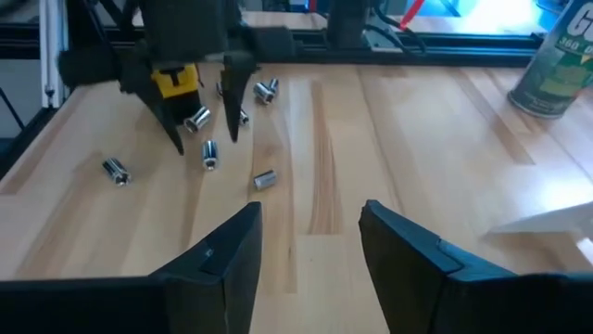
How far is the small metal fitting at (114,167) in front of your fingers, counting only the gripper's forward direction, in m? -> 0.16 m
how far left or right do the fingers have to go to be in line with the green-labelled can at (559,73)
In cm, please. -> 29 cm right
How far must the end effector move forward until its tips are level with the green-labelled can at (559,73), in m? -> 0.26 m
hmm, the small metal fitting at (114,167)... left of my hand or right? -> left
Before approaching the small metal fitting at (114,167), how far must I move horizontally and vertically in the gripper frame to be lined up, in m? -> 0.18 m left, then 0.04 m down
